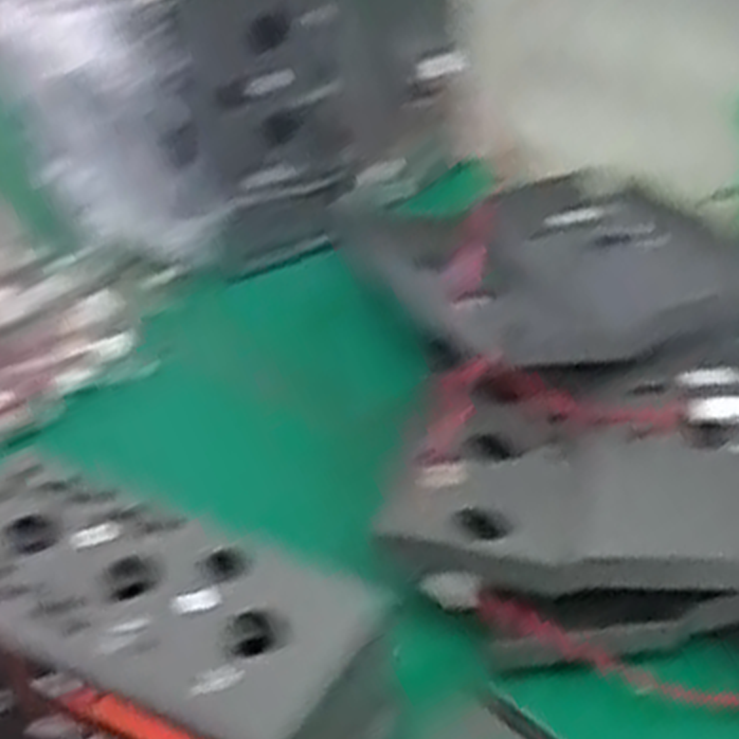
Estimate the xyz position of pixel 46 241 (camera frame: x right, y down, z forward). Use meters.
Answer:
(-0.166, -0.065, 0.744)

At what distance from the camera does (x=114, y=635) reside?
467 mm

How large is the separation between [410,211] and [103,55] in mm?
180

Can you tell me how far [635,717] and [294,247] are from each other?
320 mm

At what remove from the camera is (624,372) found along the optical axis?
2.018 feet

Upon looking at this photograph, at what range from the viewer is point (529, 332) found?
640mm

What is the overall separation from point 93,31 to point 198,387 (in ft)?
0.551

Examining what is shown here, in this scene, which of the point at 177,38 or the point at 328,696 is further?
the point at 177,38

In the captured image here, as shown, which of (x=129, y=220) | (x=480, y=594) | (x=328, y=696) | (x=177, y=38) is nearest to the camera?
(x=328, y=696)

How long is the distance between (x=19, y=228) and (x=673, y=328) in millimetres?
341

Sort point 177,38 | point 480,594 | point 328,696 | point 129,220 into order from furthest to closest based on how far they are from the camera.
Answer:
point 129,220 → point 177,38 → point 480,594 → point 328,696

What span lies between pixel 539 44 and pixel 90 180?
0.977 ft

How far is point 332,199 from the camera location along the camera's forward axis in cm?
73.6

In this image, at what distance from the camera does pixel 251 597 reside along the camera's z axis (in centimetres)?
47.7

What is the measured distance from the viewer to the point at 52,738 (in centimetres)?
44.5

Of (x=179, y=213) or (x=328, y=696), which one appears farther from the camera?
(x=179, y=213)

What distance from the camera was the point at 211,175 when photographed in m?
0.706

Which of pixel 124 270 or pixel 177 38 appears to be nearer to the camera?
pixel 177 38

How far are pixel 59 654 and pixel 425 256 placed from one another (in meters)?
0.352

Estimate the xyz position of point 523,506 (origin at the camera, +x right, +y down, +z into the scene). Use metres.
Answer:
(0.059, 0.053, 0.551)

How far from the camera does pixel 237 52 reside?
0.660 meters

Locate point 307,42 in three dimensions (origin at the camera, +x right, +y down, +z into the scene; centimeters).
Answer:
(-2.8, -14.8, 66.9)

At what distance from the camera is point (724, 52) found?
0.942m
